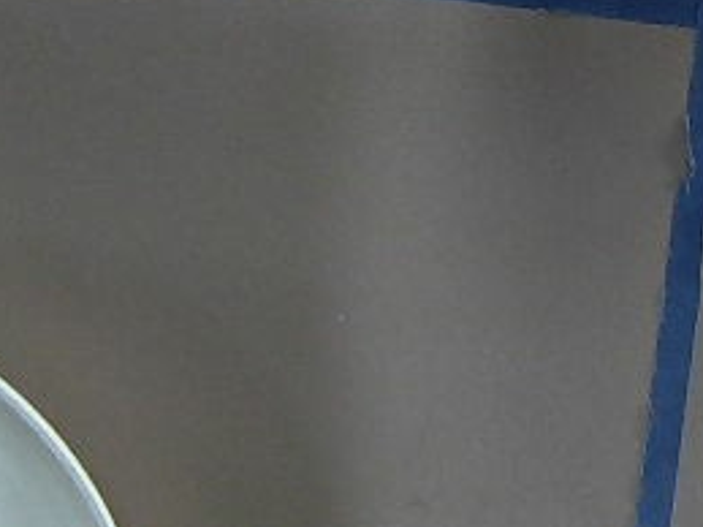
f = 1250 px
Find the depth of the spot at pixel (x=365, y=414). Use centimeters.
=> 34 cm
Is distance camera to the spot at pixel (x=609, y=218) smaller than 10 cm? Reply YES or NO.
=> NO
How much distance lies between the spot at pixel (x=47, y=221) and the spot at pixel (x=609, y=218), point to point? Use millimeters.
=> 147 mm
